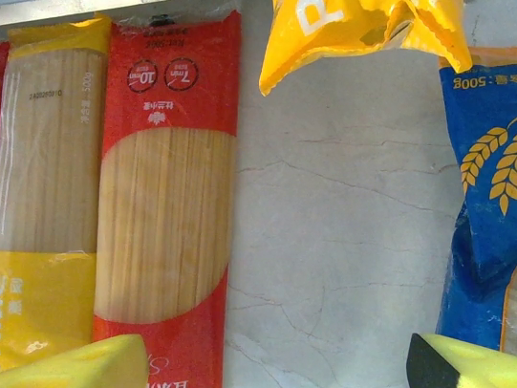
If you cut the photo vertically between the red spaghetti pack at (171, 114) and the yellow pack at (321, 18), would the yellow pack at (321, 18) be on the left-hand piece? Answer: no
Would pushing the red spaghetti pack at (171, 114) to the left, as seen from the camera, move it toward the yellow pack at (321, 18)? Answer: no
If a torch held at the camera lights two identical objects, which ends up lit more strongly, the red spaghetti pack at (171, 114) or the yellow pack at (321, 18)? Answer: the yellow pack
